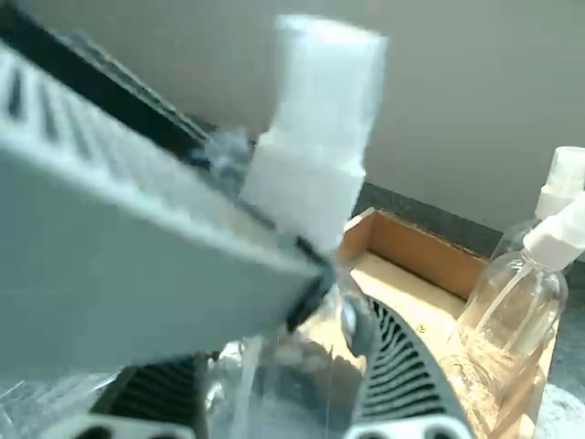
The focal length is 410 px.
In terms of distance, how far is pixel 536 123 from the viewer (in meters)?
0.384

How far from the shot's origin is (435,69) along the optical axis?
0.404 metres

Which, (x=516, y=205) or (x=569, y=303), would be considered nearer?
(x=569, y=303)

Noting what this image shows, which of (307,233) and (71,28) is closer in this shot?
(307,233)

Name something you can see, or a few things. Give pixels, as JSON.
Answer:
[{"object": "bottle", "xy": [287, 356]}]

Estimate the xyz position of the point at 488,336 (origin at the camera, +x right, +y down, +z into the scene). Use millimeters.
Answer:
(115, 72, 257)

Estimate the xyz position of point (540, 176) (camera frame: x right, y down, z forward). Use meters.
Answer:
(0.230, -0.042, 0.400)

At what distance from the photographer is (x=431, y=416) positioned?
0.077 metres

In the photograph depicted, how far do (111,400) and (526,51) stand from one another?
412 mm

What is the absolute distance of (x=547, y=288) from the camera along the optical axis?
19.9cm

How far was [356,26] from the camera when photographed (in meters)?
0.421

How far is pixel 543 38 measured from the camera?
0.354 metres

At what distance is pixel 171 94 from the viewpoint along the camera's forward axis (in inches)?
22.39

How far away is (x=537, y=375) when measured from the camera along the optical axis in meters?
0.221

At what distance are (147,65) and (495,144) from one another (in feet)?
1.492

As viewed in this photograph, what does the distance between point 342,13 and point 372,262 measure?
0.849 feet

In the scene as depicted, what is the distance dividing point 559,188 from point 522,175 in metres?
0.204

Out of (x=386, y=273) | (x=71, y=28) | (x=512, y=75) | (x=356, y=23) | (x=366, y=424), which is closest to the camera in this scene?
(x=366, y=424)
